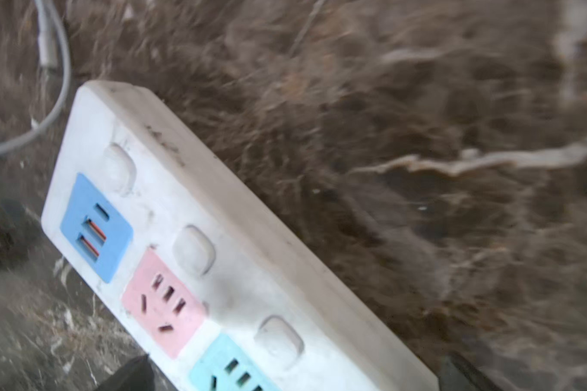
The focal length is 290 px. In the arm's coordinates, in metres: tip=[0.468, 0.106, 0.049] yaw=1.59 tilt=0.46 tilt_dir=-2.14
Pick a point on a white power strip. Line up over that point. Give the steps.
White power strip: pixel (241, 307)
Going straight down, the gripper lands at: (296, 363)
Offset right in the image ~ -0.021 m
Offset up in the image ~ 0.014 m
Image right, in the arm's axes = (cos(yaw), sin(yaw)) = (cos(1.59), sin(1.59)) = (-0.019, 1.000)
Image up, in the arm's axes = (-sin(yaw), cos(yaw)) = (-1.000, -0.019)
Move = offset right * image right + offset up * image up = -0.021 * (-0.019, 1.000) + 0.014 * (-1.000, -0.019) = (-0.014, -0.021) m
New position = tip + move = (0.468, 0.106) + (-0.014, -0.021) = (0.454, 0.085) m
Distance to move = sqrt((-0.014)**2 + (-0.021)**2) = 0.025 m
Already lined up (within 0.02 m)? 0.025 >= 0.02, so no
